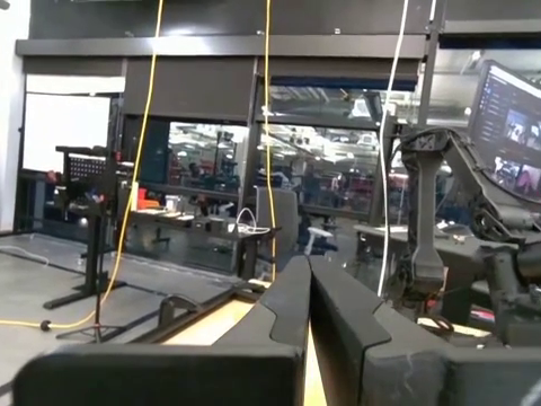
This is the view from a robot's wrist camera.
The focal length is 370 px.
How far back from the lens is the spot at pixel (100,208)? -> 7.9 feet
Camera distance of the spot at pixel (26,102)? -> 13.8 feet
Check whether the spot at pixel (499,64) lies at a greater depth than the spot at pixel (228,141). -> No
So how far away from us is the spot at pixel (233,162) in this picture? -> 11.8 feet
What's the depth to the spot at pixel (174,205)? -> 8.8 feet
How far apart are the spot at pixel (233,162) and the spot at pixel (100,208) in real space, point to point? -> 4.8 feet
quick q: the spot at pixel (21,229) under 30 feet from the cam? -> Yes
